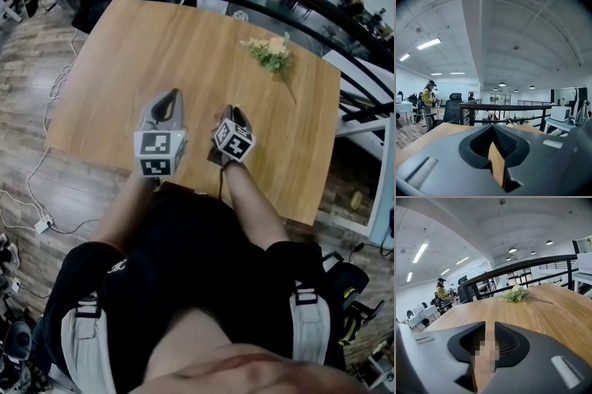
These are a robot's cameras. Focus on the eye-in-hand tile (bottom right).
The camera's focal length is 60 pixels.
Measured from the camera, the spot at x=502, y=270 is 60 cm away.
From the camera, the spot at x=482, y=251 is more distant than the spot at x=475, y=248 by 48 cm.
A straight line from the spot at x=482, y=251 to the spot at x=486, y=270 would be 283 cm long.
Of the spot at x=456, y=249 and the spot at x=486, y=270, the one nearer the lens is the spot at x=456, y=249.
